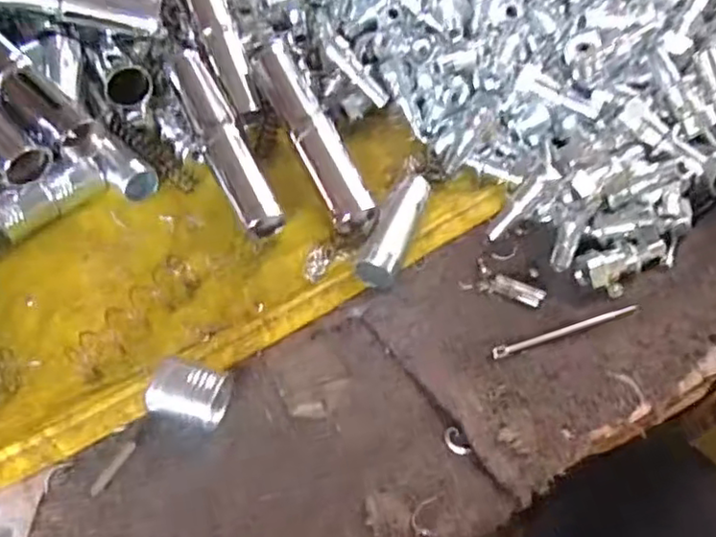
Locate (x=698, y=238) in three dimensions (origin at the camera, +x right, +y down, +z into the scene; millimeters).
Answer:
(197, -17, 372)

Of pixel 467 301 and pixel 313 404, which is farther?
pixel 467 301

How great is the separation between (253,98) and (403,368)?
0.652ft

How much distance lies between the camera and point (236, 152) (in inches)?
15.06

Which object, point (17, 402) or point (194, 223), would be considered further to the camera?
point (194, 223)

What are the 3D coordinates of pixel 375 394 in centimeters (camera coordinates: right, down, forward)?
(0.9, 6.4, 32.6)

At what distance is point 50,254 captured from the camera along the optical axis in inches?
14.74

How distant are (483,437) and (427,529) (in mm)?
51

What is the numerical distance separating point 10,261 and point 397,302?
0.735 ft

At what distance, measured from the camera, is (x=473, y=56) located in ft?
1.347

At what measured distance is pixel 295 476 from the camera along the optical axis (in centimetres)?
30.3

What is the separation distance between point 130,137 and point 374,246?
18.0 cm

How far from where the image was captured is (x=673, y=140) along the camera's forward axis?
0.350 meters

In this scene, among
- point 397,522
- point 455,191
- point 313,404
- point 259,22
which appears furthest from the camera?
point 259,22

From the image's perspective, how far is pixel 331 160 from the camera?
38.1 centimetres

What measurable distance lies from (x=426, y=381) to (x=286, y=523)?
0.314 feet

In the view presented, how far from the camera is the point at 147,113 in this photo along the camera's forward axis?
0.427 meters

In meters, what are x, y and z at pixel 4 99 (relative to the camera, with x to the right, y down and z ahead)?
(-0.200, -0.096, 0.363)

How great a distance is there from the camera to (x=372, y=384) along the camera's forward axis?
330 millimetres

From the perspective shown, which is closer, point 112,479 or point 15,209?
point 112,479

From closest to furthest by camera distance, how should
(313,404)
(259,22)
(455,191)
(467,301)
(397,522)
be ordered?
(397,522) < (313,404) < (467,301) < (455,191) < (259,22)

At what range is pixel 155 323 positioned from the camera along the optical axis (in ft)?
1.140

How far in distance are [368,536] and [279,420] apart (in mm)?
69
